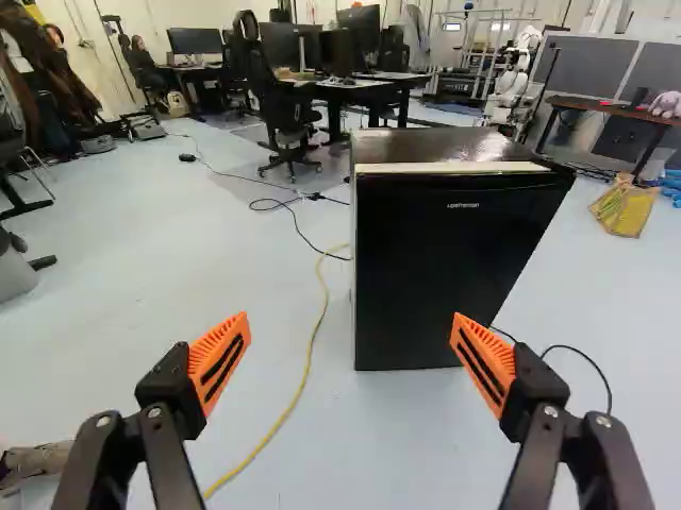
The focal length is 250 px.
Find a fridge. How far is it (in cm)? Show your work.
Location: (452, 255)
Edge pixels: (354, 249), (535, 247)
Size in pixels = √((535 − 354)² + (249 − 247)²) = 181 px
Physical size ≈ 45.0 cm
Depth = focal length × physical size ÷ size in pixels = 250 × 45.0 ÷ 181 = 62.2 cm
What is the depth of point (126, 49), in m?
4.280
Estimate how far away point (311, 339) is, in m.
1.108
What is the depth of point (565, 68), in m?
2.572
